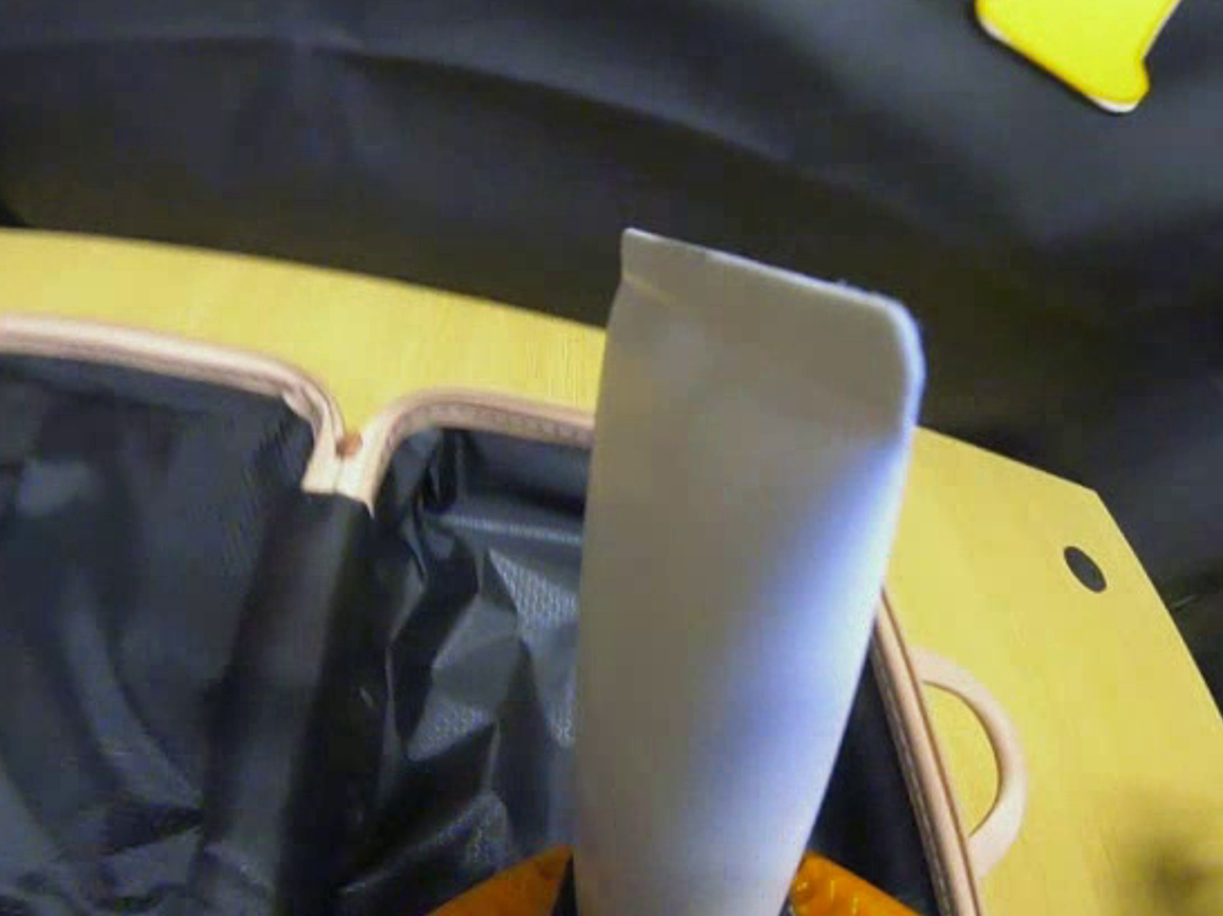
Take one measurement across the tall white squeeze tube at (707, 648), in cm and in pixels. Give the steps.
Real size ≈ 3.3 cm
Edge pixels: (581, 626), (861, 676)
Size in pixels = √((861 − 581)² + (676 − 626)²) = 284 px
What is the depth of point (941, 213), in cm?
39.5
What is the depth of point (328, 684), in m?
0.178
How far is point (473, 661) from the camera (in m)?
0.252
